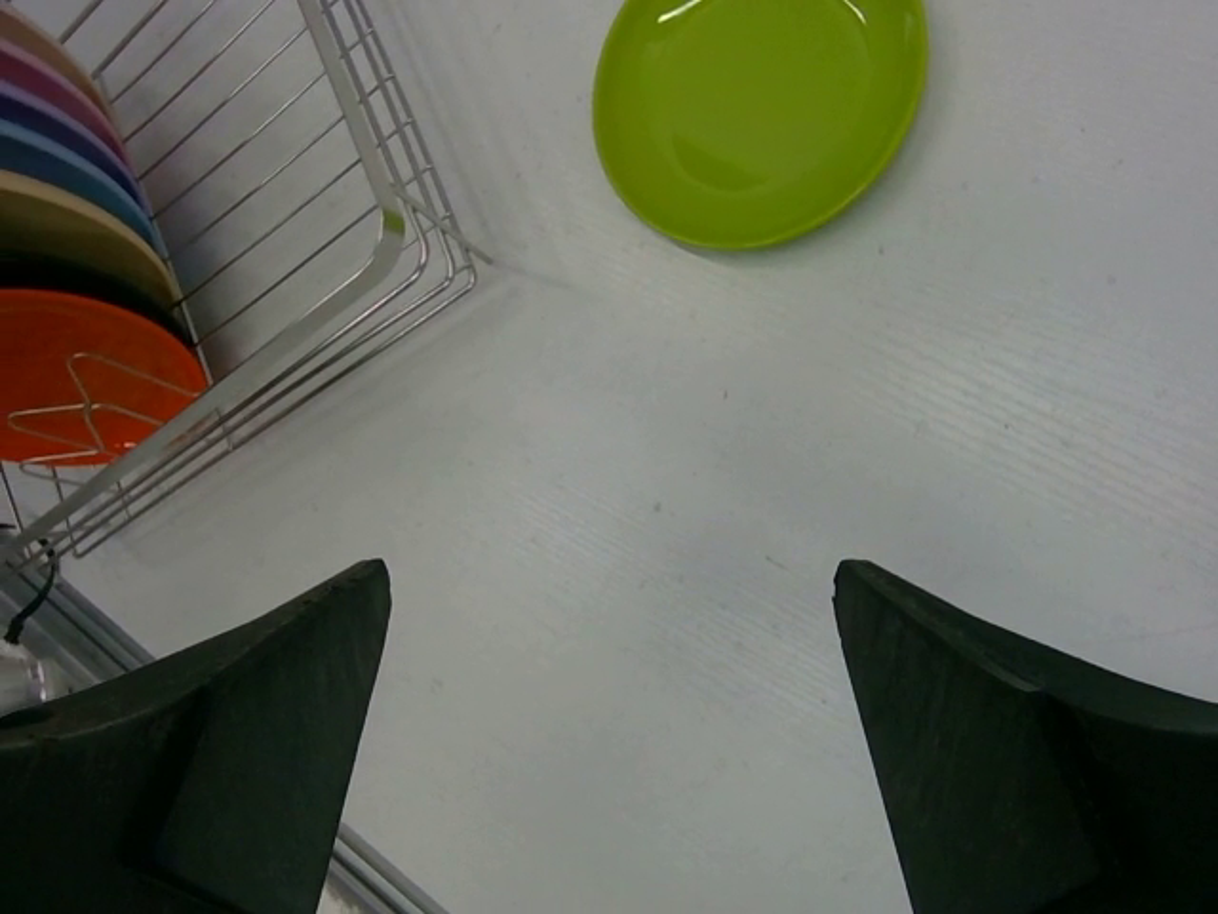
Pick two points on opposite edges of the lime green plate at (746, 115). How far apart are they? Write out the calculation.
Actual size ~ 14.4 cm
Edge pixels: (594, 124), (908, 124)
Size in pixels = 908 - 594 = 314 px
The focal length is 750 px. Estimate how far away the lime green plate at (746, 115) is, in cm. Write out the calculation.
Depth = focal length * actual size / size in pixels = 750 * 14.4 / 314 = 34.4 cm
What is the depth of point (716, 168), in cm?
34.8
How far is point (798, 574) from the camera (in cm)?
34.3
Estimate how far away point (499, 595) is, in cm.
40.4
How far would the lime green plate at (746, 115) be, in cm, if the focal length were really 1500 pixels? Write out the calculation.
Depth = focal length * actual size / size in pixels = 1500 * 14.4 / 314 = 68.8 cm
